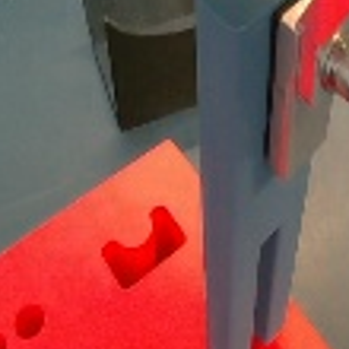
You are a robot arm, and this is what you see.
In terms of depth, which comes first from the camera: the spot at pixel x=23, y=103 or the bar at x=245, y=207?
The bar at x=245, y=207

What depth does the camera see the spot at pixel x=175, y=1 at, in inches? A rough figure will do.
18 in

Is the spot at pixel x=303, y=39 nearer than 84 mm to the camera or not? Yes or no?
No

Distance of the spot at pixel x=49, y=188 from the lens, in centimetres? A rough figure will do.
37 cm

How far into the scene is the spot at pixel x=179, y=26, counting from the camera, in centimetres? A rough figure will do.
36 cm

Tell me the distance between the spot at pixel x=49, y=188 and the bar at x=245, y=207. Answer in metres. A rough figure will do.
0.24 m

